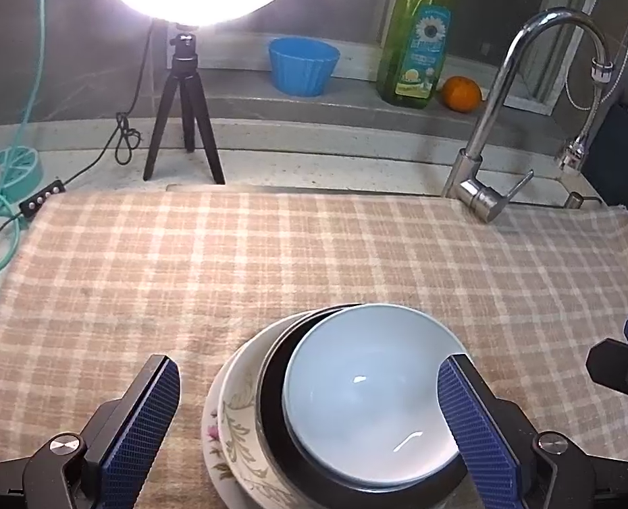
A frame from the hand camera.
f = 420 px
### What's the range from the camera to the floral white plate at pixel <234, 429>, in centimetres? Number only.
26.6

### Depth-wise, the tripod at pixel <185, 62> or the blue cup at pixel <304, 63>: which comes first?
tripod

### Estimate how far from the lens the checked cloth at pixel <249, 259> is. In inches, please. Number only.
16.9

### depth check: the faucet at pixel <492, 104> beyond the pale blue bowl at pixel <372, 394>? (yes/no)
yes

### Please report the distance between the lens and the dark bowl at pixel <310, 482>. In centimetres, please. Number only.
19.1

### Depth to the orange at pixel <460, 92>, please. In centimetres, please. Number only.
64.0

